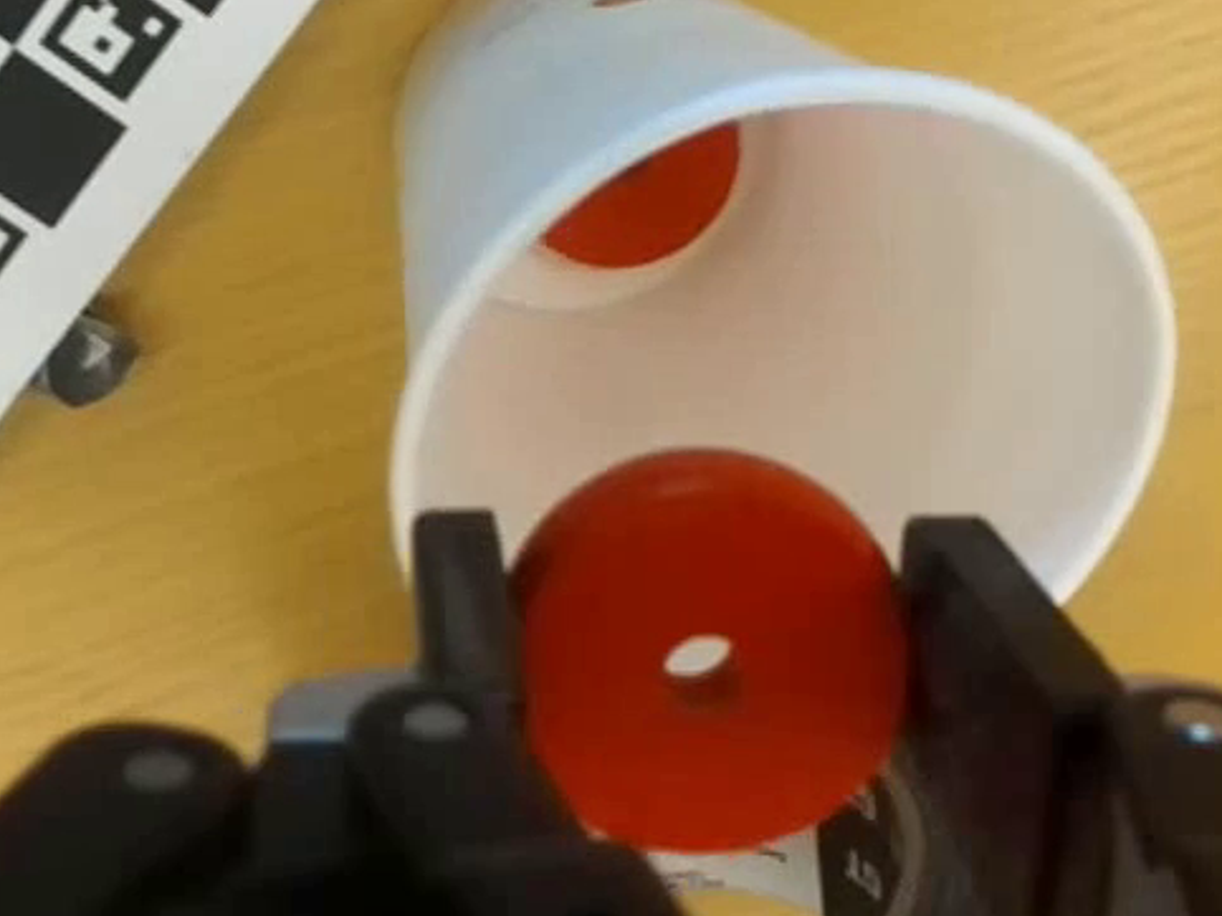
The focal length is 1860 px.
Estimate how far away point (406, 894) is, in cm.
10.9
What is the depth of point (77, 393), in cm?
30.3
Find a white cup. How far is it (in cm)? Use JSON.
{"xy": [896, 320], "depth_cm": 25.9}
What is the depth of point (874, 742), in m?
0.17
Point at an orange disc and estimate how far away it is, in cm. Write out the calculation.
Position in the image: (714, 697)
Edges: (700, 452), (726, 851)
Size in the image = √((726 - 700)² + (851 - 452)²) = 400 px
Physical size ≈ 3.7 cm
Distance = focal length × physical size / size in the image = 1860 × 3.7 / 400 = 17.2 cm
